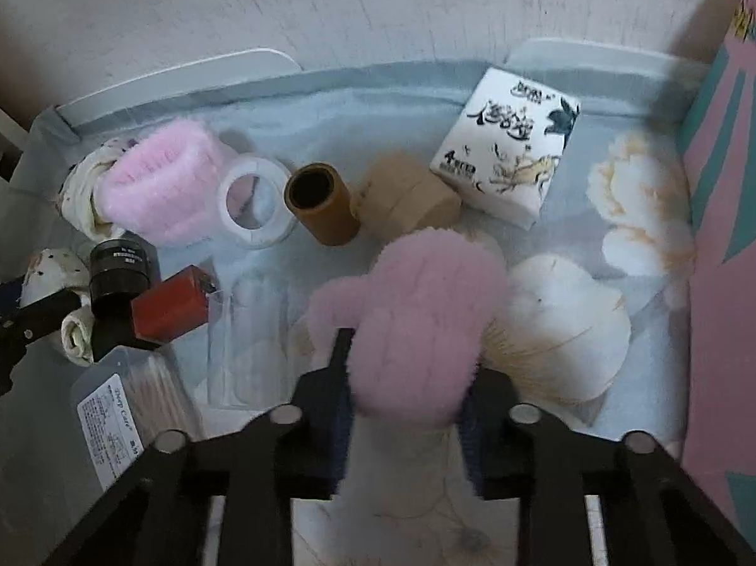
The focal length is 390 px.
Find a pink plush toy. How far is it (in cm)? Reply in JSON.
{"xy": [157, 191], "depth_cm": 14.6}
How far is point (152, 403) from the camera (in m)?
0.133
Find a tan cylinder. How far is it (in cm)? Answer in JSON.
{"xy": [315, 195], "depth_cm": 15.0}
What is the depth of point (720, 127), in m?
0.108
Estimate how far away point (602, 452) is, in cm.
6.6
